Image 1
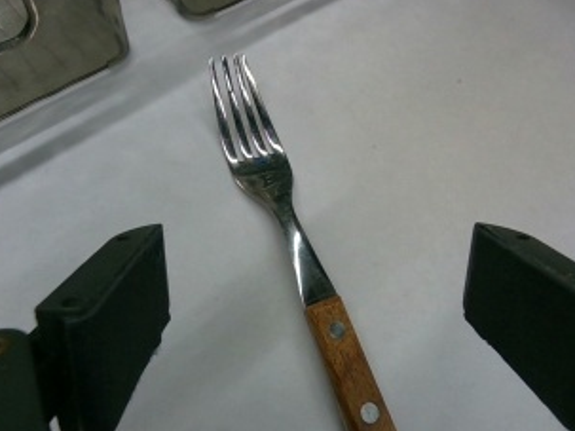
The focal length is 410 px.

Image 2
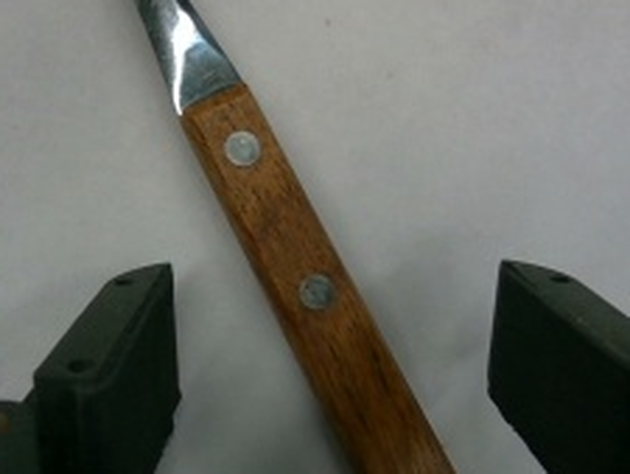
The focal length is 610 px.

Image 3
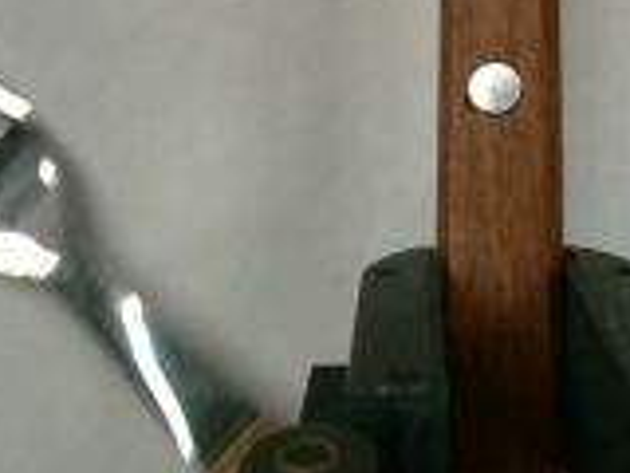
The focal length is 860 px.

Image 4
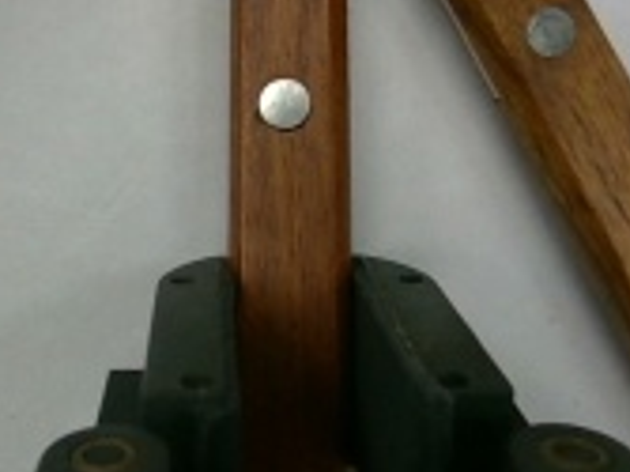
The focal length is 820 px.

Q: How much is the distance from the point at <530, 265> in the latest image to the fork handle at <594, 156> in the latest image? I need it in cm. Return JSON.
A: {"result_cm": 1.8}
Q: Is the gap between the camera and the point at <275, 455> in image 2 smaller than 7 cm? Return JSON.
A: {"result": false}
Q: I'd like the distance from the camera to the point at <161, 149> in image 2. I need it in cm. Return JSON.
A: {"result_cm": 11.3}
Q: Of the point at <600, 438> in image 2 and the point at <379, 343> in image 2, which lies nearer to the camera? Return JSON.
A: {"result": "point at <600, 438> in image 2"}
